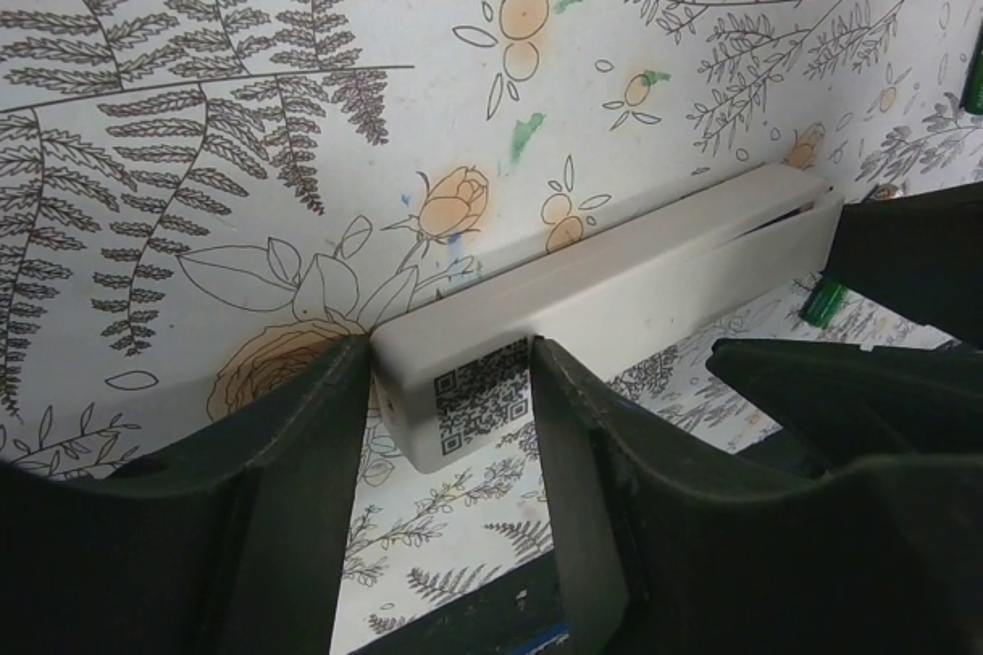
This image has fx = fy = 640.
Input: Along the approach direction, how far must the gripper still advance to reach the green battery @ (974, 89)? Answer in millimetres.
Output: That'd be 141 millimetres.
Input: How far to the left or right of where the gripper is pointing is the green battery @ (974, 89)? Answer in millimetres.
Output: Should be 213 millimetres right.
